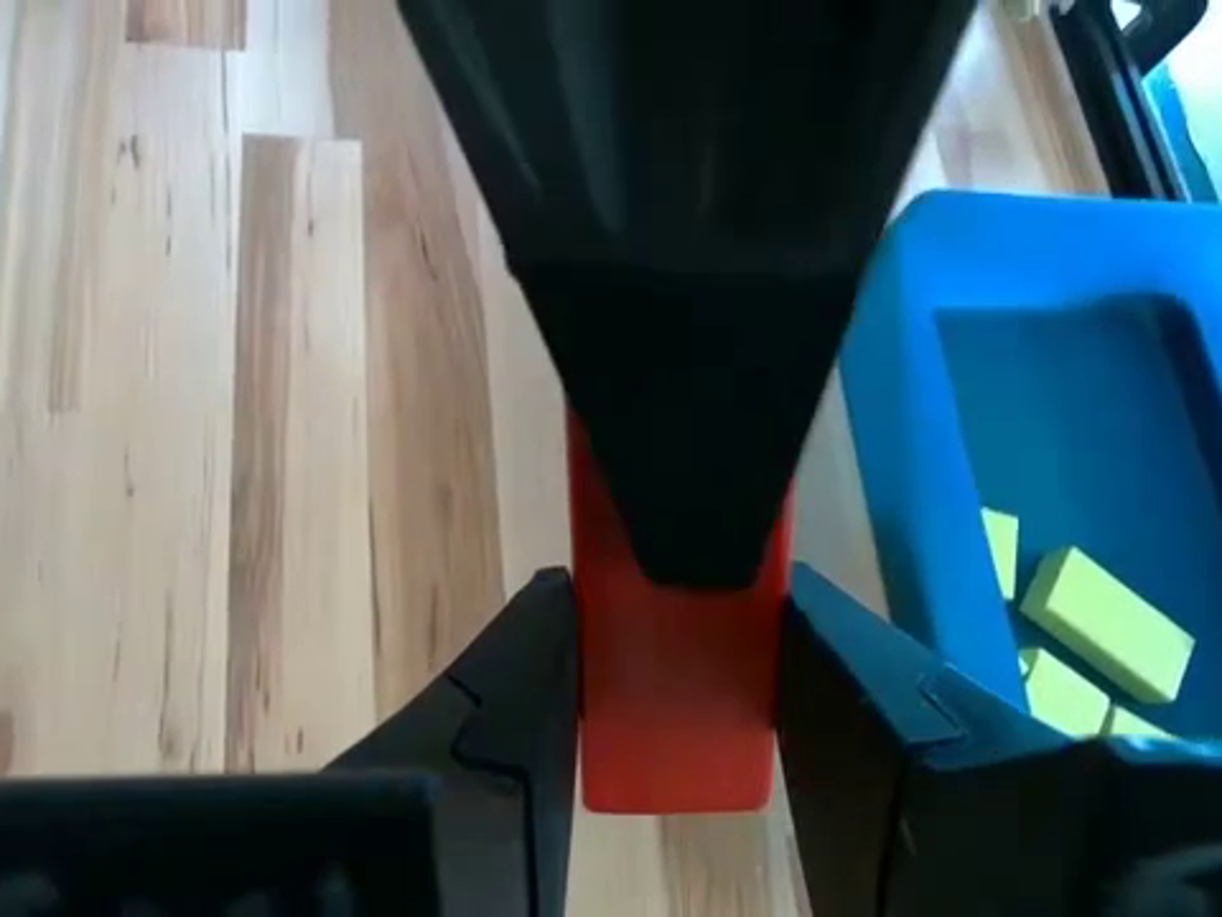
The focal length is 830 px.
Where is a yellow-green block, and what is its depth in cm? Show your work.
Location: (1083, 607)
Opposite edges: (1040, 574), (1180, 680)
Apparent size = sqrt((1180 - 1040)^2 + (680 - 574)^2) = 176 px
True size: about 6.3 cm
Distance = focal length * true size / apparent size = 830 * 6.3 / 176 = 29.7 cm
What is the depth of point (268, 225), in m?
0.303
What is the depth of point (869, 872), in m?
0.066
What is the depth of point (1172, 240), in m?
0.340
